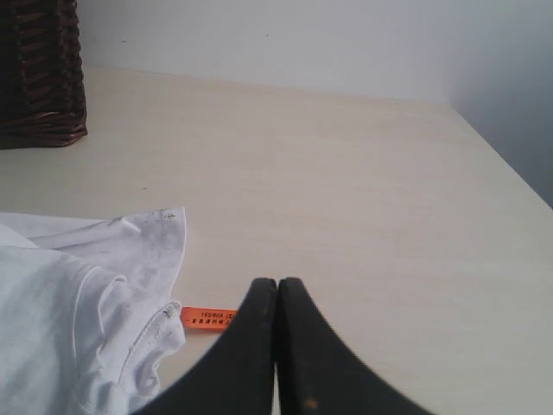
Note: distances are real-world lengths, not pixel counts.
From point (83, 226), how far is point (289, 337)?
334 mm

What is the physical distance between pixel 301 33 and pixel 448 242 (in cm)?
40.6

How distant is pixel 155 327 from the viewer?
27.3 cm

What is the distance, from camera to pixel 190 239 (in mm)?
395

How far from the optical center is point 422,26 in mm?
686

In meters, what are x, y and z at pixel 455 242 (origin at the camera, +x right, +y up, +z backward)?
(0.192, -0.055, -0.456)

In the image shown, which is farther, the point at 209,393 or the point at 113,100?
the point at 113,100

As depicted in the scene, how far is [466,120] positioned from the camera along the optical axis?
803 mm

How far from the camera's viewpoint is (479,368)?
331 mm

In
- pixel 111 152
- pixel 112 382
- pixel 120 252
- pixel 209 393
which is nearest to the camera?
pixel 209 393

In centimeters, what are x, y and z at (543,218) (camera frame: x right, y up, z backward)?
(32.7, -3.3, -52.4)

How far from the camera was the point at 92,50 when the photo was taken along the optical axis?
2.226 feet

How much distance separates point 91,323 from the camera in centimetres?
26.7

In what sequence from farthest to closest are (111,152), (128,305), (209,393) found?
(111,152) > (128,305) > (209,393)

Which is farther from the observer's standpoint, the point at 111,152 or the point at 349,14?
the point at 349,14

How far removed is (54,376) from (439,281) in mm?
323

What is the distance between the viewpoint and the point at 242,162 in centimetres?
51.9

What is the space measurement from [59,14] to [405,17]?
19.68 inches

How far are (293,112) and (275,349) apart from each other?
0.58 meters

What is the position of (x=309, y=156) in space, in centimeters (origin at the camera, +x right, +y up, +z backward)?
(4.6, 4.5, -55.7)

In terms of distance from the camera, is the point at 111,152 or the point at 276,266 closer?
the point at 276,266

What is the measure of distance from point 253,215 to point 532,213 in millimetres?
352

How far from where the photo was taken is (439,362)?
12.98 inches
